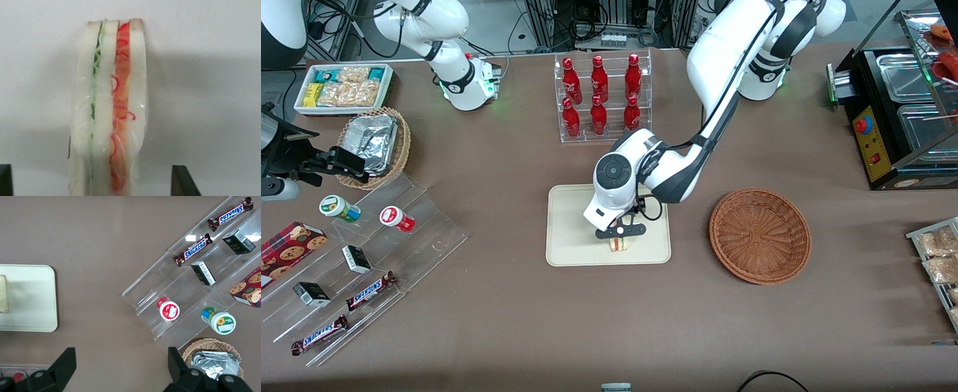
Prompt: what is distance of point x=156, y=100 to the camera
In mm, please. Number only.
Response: 257

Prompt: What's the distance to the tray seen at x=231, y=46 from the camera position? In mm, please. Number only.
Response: 244

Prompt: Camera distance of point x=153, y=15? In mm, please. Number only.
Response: 234

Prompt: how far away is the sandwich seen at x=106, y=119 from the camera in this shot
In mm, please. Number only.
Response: 176

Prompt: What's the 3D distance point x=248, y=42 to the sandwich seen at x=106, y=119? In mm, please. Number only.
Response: 146

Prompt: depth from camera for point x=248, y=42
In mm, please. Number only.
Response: 244

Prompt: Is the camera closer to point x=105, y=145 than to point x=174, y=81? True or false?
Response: True.

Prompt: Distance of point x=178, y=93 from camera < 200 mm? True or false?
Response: False.

